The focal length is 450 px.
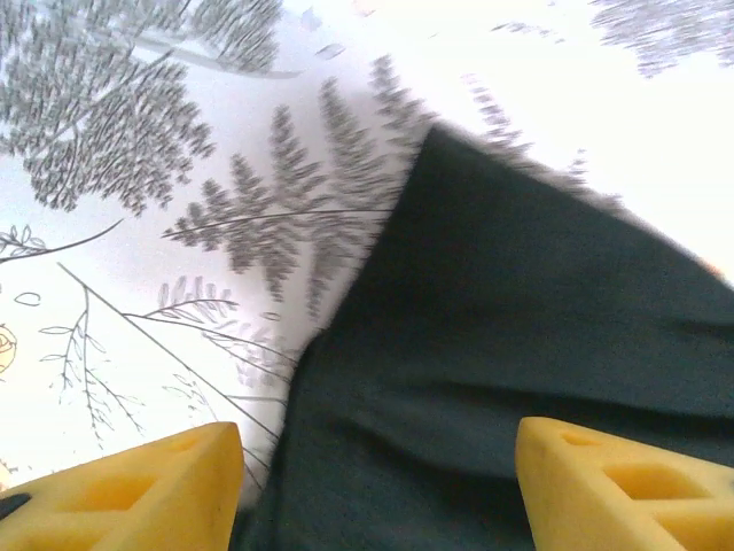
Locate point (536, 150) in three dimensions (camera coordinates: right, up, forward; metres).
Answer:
(0.058, 0.044, 0.155)

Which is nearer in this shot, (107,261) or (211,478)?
(211,478)

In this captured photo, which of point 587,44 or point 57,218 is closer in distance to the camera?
point 57,218

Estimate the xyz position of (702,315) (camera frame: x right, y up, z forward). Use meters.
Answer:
(0.121, -0.014, 0.161)

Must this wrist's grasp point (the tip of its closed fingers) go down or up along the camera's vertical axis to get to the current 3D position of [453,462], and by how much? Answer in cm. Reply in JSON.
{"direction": "down", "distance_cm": 2.7}

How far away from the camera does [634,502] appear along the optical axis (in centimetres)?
6.0

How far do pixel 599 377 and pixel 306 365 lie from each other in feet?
0.334

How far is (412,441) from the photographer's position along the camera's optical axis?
0.476 ft

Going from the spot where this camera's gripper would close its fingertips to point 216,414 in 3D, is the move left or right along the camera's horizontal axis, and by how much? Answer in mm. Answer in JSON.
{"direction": "left", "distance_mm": 50}

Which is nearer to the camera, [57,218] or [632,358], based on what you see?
[57,218]

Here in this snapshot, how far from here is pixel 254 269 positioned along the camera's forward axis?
0.141 m

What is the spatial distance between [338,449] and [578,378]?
0.281ft

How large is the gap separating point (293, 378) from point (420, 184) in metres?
0.076

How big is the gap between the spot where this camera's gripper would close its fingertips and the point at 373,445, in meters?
0.055

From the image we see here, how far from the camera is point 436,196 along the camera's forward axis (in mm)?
149

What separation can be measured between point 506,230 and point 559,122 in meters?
0.045

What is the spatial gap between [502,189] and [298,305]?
0.079 meters

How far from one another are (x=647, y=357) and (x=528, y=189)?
0.244ft

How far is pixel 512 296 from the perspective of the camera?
0.149 meters

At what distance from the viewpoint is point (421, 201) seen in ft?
0.487

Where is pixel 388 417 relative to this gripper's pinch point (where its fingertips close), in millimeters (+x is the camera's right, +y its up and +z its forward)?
(4, -11, 51)

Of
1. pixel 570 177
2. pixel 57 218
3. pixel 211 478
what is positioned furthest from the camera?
pixel 570 177

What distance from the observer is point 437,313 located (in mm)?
147

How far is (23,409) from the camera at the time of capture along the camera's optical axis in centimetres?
13.2

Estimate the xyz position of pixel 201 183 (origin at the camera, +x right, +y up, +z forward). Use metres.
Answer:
(-0.053, 0.029, 0.140)

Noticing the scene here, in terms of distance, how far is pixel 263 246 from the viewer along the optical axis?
0.466 feet

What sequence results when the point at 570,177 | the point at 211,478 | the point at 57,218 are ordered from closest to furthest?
the point at 211,478 < the point at 57,218 < the point at 570,177
